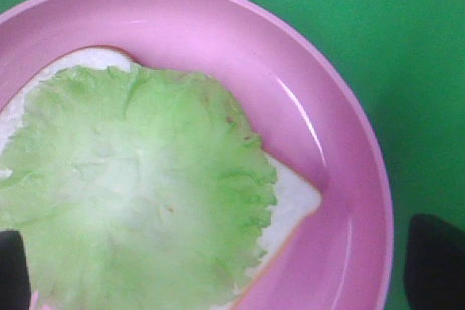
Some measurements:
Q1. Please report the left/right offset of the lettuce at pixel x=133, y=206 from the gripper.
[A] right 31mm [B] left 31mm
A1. B

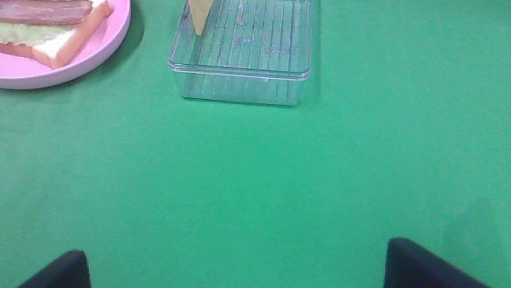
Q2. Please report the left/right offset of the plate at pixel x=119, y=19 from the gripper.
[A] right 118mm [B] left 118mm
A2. B

